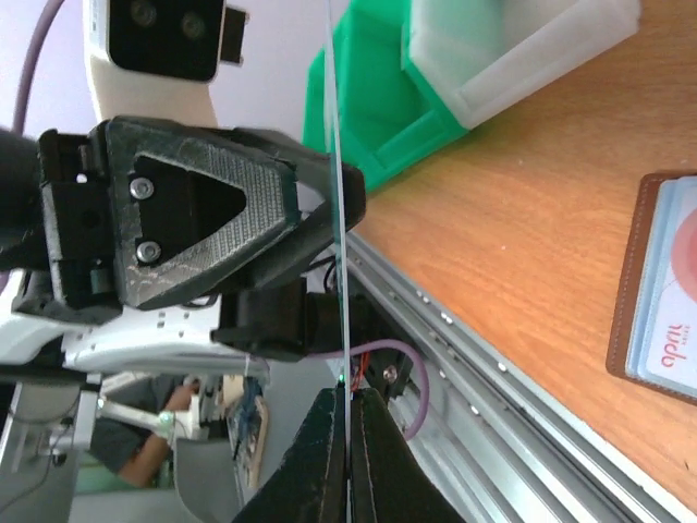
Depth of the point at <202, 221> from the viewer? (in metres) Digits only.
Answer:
0.155
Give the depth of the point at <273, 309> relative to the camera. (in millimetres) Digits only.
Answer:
385
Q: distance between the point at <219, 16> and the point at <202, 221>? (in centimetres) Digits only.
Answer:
8.0
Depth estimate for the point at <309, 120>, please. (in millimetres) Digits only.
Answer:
514
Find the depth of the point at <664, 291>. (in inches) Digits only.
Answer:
7.6
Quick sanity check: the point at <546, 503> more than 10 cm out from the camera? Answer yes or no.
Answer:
yes
